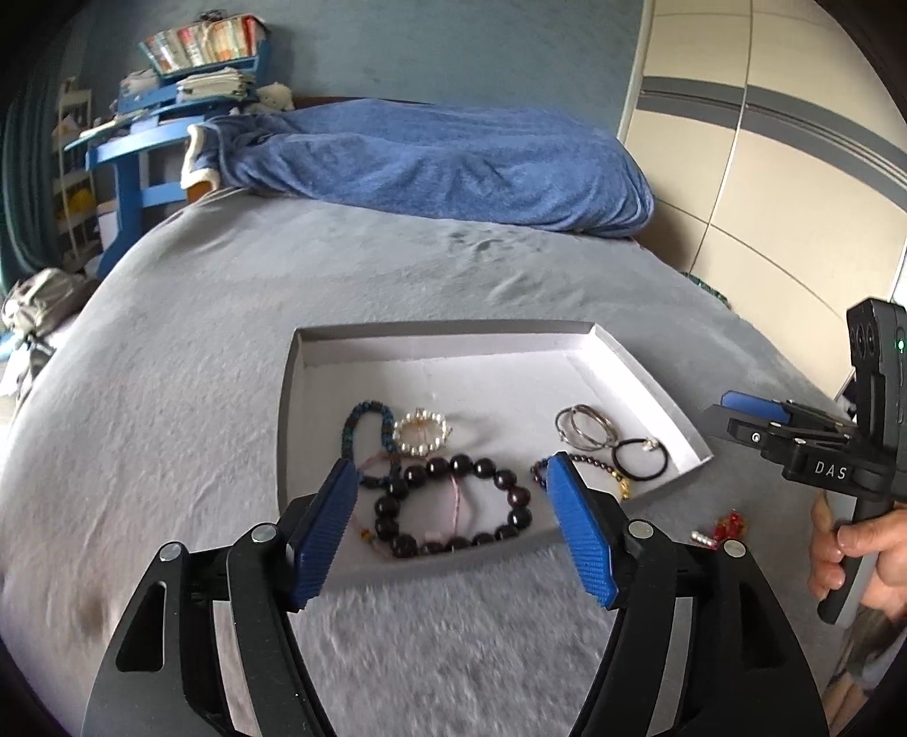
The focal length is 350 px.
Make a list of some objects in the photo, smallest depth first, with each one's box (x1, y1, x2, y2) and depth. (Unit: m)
1. black gold bead bracelet: [375, 454, 532, 558]; 0.158 m
2. blue bead bracelet: [341, 400, 401, 489]; 0.217 m
3. black gold bead bracelet: [530, 454, 631, 501]; 0.223 m
4. silver bangle: [392, 408, 452, 458]; 0.245 m
5. silver bangle: [554, 404, 619, 452]; 0.253 m
6. white cardboard box: [277, 321, 711, 588]; 0.291 m
7. blue blanket: [190, 100, 654, 237]; 0.869 m

